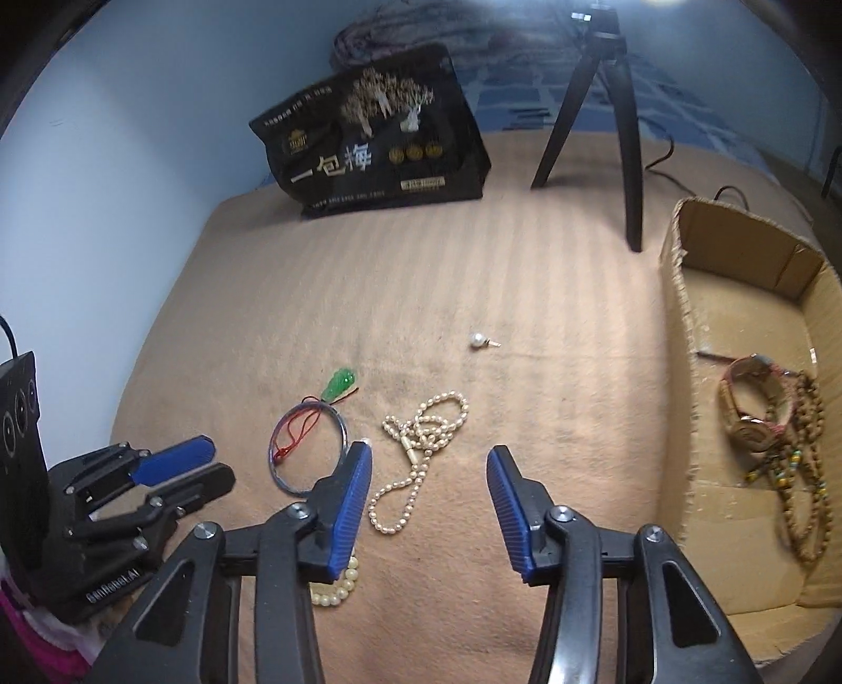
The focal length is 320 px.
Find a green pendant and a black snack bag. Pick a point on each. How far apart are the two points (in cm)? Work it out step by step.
Green pendant: pixel (343, 378), depth ≈ 23.3 cm
Black snack bag: pixel (387, 131), depth ≈ 25.2 cm
Difference across the image ≈ 23.7 cm
Depth difference = 25.2 − 23.3 = 1.9 cm
Distance = √(difference across the image² + depth difference²) = √(23.7² + 1.9²) = 23.8 cm
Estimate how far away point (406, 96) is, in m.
0.216
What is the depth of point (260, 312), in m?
0.305
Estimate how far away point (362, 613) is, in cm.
15.2
